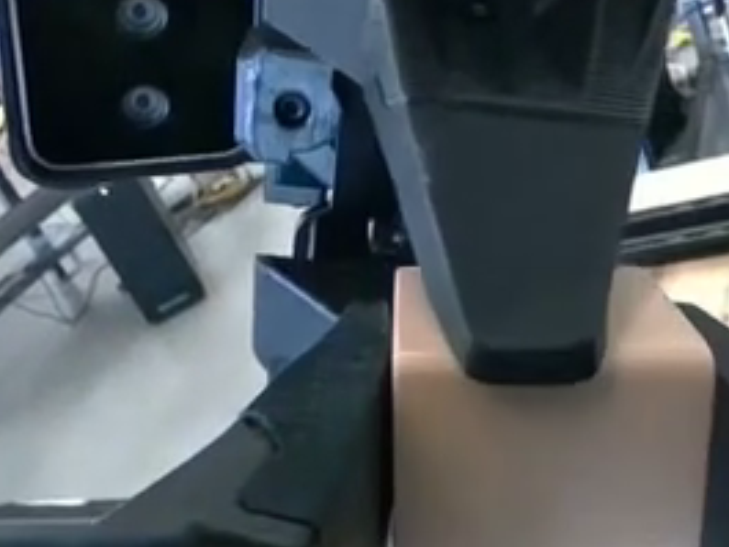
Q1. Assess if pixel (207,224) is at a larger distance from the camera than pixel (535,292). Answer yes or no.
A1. yes

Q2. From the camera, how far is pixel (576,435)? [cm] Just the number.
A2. 8.7

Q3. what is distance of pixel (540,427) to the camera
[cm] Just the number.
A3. 8.7

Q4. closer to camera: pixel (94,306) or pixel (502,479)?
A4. pixel (502,479)

